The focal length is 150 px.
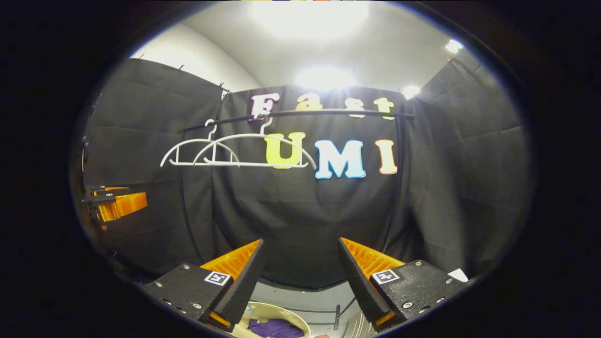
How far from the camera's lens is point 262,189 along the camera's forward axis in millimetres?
1065

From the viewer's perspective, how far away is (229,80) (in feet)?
6.819

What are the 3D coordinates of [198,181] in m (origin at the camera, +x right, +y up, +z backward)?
(-0.811, -0.077, -0.990)

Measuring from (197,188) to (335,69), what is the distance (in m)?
3.124

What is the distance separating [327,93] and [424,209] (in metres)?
1.287

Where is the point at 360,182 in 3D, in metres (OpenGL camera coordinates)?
(0.406, -0.075, -0.988)

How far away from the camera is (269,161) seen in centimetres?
111.9

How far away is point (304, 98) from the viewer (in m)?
1.190

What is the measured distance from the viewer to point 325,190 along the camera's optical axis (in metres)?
1.007

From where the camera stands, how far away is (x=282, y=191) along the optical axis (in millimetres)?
1043

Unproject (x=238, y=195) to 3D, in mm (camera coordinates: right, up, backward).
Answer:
(-484, -202, -1077)

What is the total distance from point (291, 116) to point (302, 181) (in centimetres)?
61.9

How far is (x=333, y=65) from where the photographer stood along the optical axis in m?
2.147

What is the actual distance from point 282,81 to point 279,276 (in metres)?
3.869

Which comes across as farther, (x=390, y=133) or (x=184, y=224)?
(x=390, y=133)

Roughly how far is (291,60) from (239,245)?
10.722 feet

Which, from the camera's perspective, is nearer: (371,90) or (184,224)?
(184,224)

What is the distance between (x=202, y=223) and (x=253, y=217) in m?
0.453

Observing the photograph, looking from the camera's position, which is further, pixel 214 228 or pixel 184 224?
pixel 214 228

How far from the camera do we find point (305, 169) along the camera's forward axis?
1.054 meters

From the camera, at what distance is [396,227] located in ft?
3.007
